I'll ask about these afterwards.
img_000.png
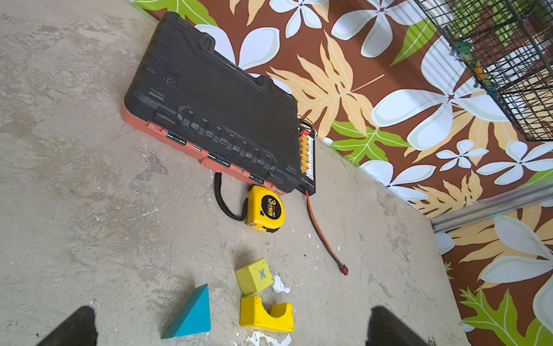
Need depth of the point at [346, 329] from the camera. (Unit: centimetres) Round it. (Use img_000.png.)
44
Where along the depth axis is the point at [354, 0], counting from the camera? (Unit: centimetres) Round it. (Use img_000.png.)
46
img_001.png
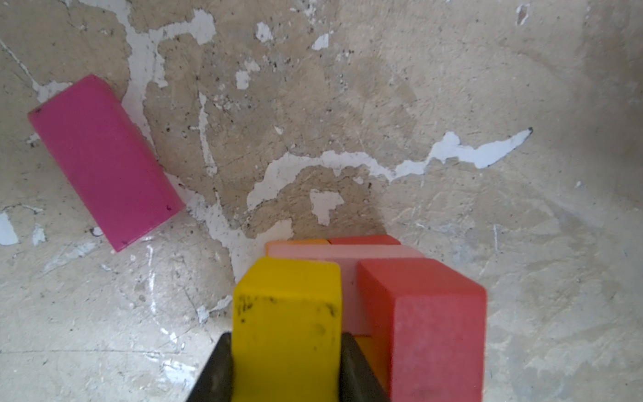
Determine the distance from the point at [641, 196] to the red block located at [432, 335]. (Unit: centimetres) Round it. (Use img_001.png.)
16
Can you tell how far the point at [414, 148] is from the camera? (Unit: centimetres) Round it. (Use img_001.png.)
15
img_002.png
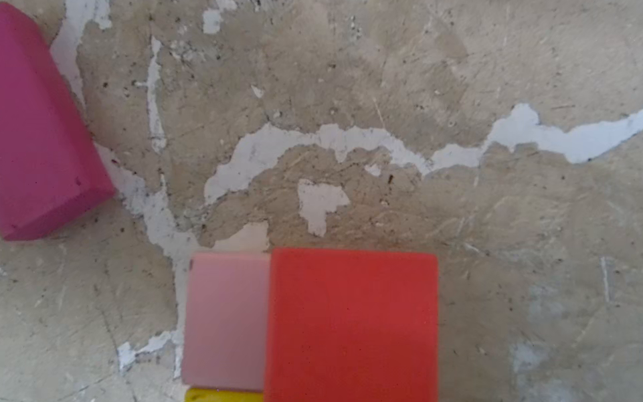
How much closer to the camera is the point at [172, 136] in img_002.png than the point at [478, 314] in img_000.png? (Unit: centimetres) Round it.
62
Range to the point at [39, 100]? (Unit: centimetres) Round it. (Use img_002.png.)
13
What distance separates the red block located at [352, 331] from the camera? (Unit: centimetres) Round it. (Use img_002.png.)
8
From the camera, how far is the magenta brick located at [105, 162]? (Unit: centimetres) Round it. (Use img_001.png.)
11
